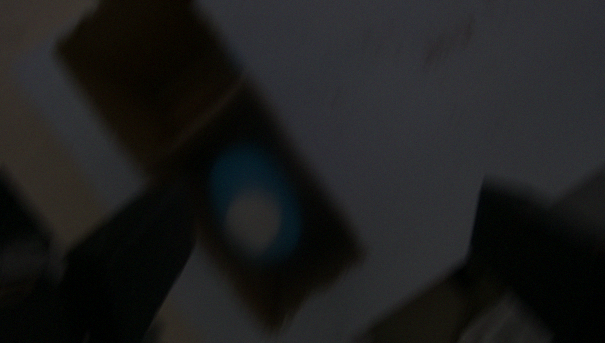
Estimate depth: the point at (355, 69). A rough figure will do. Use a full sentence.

The distance between the lens and the point at (355, 69) is 38 cm.

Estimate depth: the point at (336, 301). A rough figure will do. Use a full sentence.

The point at (336, 301) has a depth from the camera of 39 cm.

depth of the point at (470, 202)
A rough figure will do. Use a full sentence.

The distance from the camera to the point at (470, 202) is 39 cm.

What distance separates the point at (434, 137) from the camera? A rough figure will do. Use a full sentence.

The estimated depth of the point at (434, 137) from the camera is 39 cm.

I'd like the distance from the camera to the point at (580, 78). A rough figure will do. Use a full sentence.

Relative to the camera, the point at (580, 78) sits at a depth of 39 cm.

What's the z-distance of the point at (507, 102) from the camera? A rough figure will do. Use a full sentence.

The camera sees the point at (507, 102) at a depth of 39 cm.

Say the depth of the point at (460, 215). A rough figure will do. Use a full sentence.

In camera coordinates, the point at (460, 215) has a depth of 39 cm.

